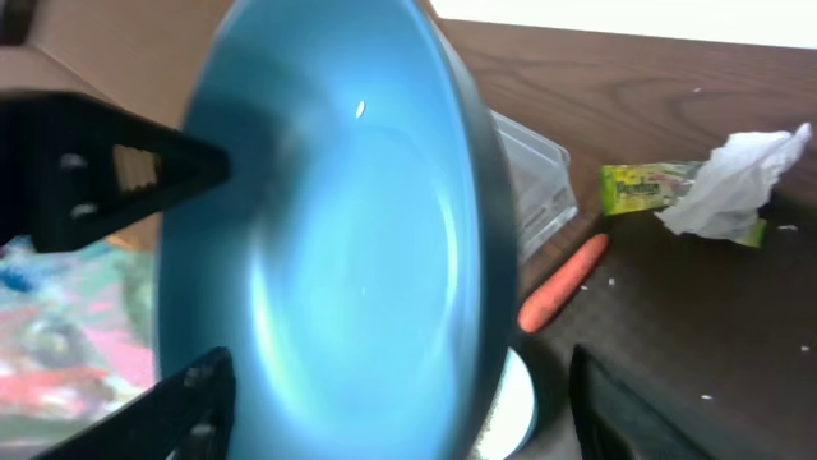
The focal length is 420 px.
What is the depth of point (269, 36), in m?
0.165
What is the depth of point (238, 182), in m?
0.211
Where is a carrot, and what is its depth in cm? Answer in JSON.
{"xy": [540, 307], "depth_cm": 42.8}
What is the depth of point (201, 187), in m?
0.206
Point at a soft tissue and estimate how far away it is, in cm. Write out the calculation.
Pixel: (735, 179)
Endpoints: (712, 153), (767, 202)
Span in pixels = √((767 - 712)² + (202 - 153)²) = 74 px
True span ≈ 6.8 cm
Depth = focal length · true span / span in pixels = 420 · 6.8 / 74 = 38.6 cm
